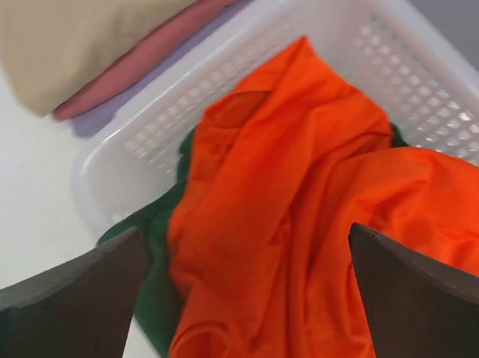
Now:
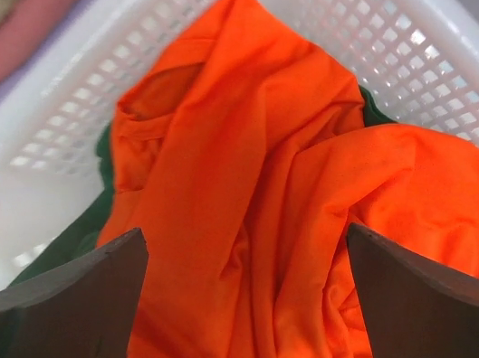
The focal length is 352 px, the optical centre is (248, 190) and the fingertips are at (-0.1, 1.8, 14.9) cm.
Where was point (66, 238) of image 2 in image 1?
[146, 211]
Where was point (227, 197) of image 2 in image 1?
[280, 192]
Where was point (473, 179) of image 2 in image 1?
out of view
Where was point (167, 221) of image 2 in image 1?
[230, 206]
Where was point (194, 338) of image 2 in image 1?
[238, 298]
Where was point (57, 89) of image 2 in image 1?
[169, 94]
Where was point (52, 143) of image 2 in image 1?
[153, 135]
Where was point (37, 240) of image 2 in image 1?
[129, 205]
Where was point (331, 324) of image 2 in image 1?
[353, 300]
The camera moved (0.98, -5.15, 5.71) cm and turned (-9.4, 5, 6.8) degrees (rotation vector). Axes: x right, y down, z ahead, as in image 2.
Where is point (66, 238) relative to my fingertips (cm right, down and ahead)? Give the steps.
In image 1: (146, 211)
Lens distortion: small
Corrected for the turn = (146, 211) rotated by (9.4, -5, -6.8) degrees = (112, 167)
Disparity in y = 167 - 238 = -71 px
Pixels from centre = 167 - 190 = -23 px
Depth = (focal length * move down - pixels from centre * move ahead) / disparity = (352 * (-5.15) - (-23) * 5.71) / (-71) = (-1812.8 - (-131.33)) / (-71) = -1681.47 / (-71) = 23.7 cm
Right of the camera = (x - centre x) * depth / focal length = (66 - 248) * 23.7 / 352 = -12.3 cm
Down from the camera = (y - centre y) * depth / focal length = (238 - 190) * 23.7 / 352 = 3.2 cm
From the fingertips = (right, down, depth) - fingertips = (-12.3, 3.2, 23.7) - (-0.1, 1.8, 14.9) = (-12.2, 1.4, 8.8) cm
Between the fingers? no
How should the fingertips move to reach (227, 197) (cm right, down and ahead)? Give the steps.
In image 1: (280, 192)
Lens distortion: small
Corrected for the turn = (280, 192) rotated by (9.4, -5, -6.8) degrees = (246, 132)
Disparity in y = 132 - 197 = -65 px
Pixels from centre = 132 - 190 = -58 px
Depth = (focal length * move down - pixels from centre * move ahead) / disparity = (352 * (-5.15) - (-58) * 5.71) / (-65) = (-1812.8 - (-331.18)) / (-65) = -1481.62 / (-65) = 22.8 cm
Right of the camera = (x - centre x) * depth / focal length = (227 - 248) * 22.8 / 352 = -1.4 cm
Down from the camera = (y - centre y) * depth / focal length = (197 - 190) * 22.8 / 352 = 0.5 cm
From the fingertips = (right, down, depth) - fingertips = (-1.4, 0.5, 22.8) - (-0.1, 1.8, 14.9) = (-1.3, -1.3, 7.9) cm
Between the fingers? no
